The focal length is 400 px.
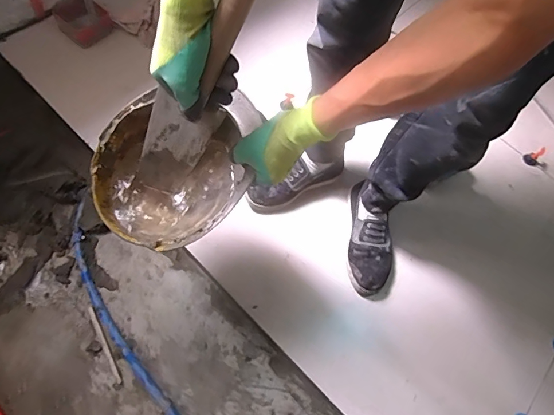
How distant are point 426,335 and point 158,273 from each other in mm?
548

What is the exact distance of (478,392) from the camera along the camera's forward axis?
0.808m

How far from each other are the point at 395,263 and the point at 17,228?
780 mm

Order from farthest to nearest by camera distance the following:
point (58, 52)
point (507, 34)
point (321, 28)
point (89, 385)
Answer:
point (58, 52)
point (89, 385)
point (321, 28)
point (507, 34)

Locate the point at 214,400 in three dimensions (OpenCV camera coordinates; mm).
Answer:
(-116, 347, 751)

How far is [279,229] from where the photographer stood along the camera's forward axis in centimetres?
87.5

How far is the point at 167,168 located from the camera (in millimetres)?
598

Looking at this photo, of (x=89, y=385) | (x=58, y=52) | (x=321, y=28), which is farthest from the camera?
(x=58, y=52)

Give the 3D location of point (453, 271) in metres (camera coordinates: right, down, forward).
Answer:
(0.370, 0.131, 0.875)

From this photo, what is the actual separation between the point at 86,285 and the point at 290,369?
423 mm

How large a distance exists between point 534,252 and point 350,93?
0.761 m

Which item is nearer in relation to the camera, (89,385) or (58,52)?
(89,385)

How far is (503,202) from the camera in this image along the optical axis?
3.156 ft

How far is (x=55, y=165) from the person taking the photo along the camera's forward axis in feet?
2.765

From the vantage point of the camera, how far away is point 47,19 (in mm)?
929

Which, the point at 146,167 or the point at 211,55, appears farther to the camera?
the point at 146,167

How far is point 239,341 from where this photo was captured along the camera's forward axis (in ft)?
2.618

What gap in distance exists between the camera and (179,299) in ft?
2.638

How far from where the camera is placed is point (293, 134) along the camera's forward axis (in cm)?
45.7

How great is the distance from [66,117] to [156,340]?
21.22 inches

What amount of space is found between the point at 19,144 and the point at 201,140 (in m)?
0.545

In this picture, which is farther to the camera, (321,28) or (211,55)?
(321,28)

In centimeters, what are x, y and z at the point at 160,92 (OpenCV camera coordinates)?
(-15.8, -15.5, 51.6)
